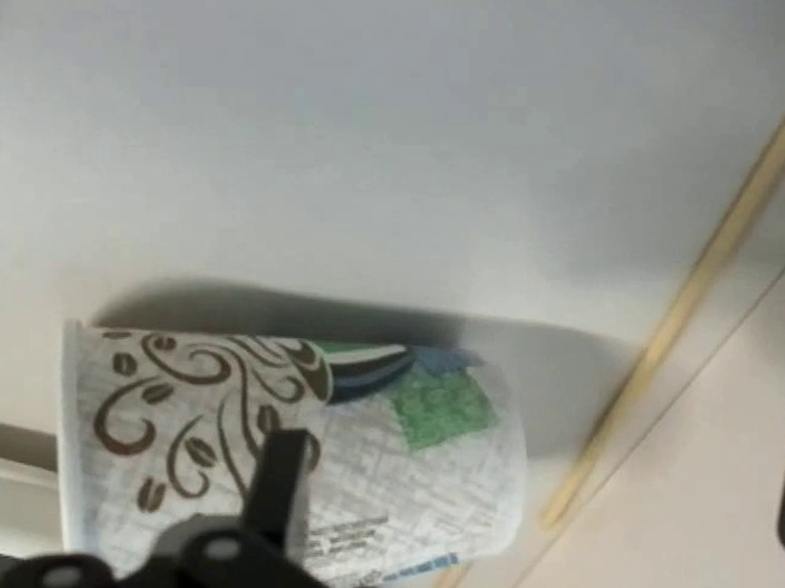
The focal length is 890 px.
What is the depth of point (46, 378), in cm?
26.0
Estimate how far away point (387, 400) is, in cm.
22.3
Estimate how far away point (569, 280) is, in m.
0.258
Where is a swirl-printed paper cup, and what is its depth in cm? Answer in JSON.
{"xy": [175, 399], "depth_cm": 20.4}
